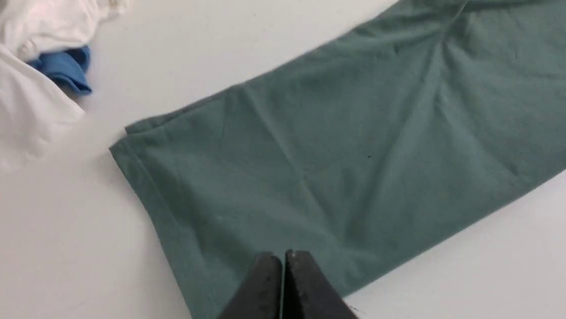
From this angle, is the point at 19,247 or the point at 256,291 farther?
the point at 19,247

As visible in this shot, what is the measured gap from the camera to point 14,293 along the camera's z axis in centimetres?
41.4

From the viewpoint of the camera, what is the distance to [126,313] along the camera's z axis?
15.80 inches

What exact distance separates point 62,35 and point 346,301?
0.388 m

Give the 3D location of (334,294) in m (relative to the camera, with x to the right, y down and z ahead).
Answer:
(0.010, 0.027, 0.091)

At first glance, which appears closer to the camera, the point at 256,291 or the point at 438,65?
the point at 256,291

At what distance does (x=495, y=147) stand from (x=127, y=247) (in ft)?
1.124

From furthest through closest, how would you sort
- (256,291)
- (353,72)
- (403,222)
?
(353,72) → (403,222) → (256,291)

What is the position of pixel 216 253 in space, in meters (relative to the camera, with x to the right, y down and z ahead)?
(-0.062, 0.087, 0.416)

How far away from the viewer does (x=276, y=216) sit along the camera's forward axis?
0.425 meters

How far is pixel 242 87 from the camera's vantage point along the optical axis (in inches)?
18.74

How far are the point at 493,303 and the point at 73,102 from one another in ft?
1.424

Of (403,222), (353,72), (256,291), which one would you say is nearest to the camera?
(256,291)

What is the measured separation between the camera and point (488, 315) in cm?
38.3

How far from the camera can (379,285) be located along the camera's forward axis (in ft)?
1.302

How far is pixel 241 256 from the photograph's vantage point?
413mm

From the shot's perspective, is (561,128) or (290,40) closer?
(561,128)

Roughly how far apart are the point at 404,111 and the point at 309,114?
0.092 meters

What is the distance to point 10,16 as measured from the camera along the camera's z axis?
426 millimetres

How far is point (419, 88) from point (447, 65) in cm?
3.7

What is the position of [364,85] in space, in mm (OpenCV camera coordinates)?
(81, -74, 459)

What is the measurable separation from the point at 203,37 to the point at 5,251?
29.4 cm

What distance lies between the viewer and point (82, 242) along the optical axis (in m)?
0.428
